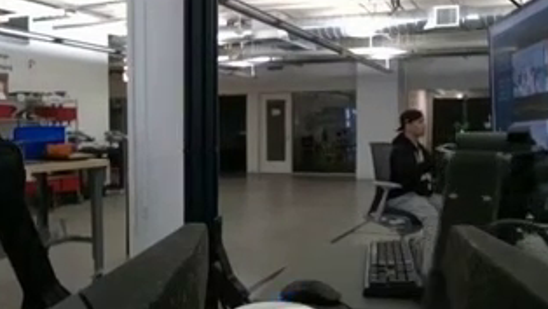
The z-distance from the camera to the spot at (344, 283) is 1.23m.
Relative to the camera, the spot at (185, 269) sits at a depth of 0.09m.
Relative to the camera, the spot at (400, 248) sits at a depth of 1.44m.
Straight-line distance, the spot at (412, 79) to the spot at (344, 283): 4.90m.
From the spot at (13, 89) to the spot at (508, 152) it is 6.31m.
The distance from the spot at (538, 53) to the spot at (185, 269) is 1.24m.
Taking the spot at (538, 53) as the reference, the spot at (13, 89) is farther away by 4.82m.
